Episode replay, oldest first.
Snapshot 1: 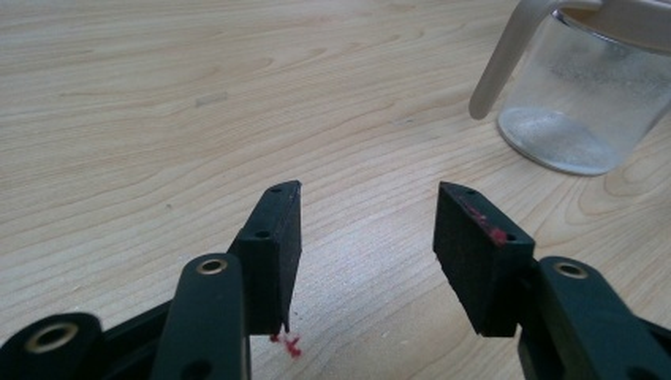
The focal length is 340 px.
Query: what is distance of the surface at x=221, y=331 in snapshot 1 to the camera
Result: 5.3 cm
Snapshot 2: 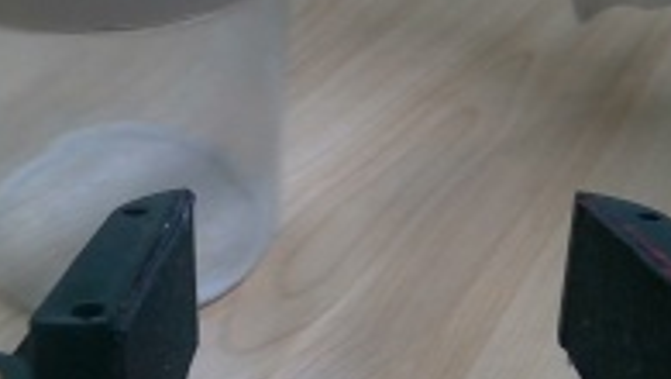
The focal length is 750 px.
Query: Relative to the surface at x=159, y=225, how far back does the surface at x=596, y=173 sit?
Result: 25.7 cm
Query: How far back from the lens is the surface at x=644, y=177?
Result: 35.2 cm
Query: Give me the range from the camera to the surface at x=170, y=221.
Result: 9.5 cm
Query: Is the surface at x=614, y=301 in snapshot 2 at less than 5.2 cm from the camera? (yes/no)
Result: no
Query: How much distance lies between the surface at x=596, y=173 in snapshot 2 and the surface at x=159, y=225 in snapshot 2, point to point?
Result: 29.4 cm
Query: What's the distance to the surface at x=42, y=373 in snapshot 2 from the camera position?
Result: 7.2 cm
